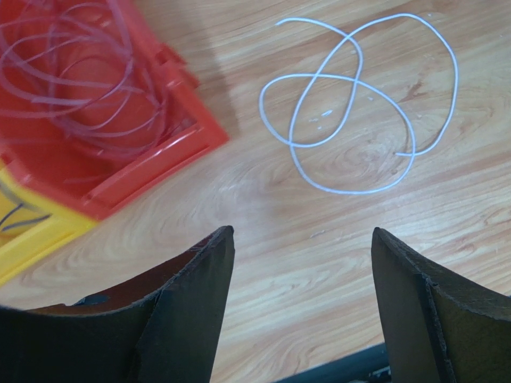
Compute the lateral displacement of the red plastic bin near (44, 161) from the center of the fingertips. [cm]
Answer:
left: 17.3cm
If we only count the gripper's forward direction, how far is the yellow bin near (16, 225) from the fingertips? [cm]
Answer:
roughly 8.2cm
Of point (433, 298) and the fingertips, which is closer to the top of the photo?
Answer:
the fingertips
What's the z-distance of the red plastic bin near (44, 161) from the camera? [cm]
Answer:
roughly 22.8cm
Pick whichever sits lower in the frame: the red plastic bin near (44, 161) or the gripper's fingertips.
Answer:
the gripper's fingertips
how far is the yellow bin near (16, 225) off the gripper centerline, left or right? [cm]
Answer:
left: 24.4cm
